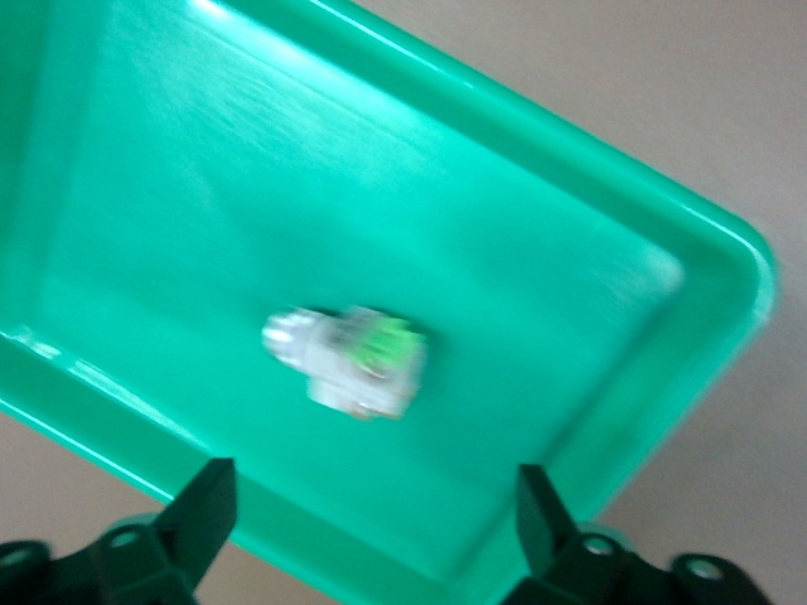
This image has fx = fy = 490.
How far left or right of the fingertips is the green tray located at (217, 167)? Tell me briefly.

Looks like 75mm to the left.

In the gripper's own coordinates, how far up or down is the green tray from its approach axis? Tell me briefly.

I'd say 120mm up.

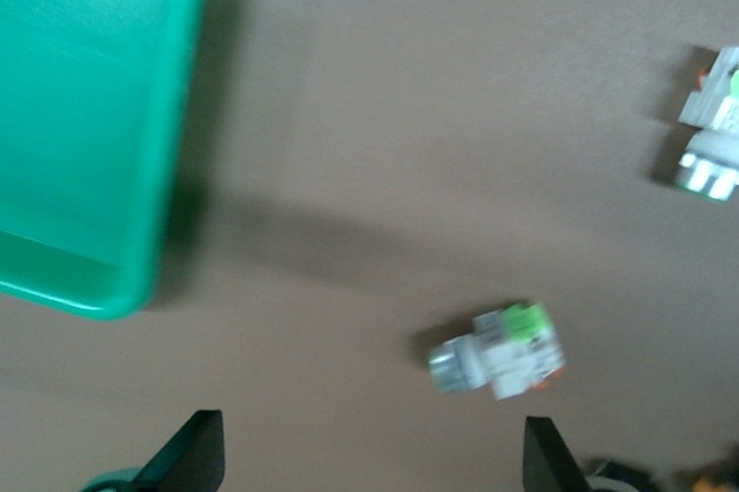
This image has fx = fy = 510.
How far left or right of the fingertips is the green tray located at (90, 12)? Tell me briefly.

Looks like 131mm to the left.

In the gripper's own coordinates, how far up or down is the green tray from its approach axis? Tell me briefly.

I'd say 163mm up.

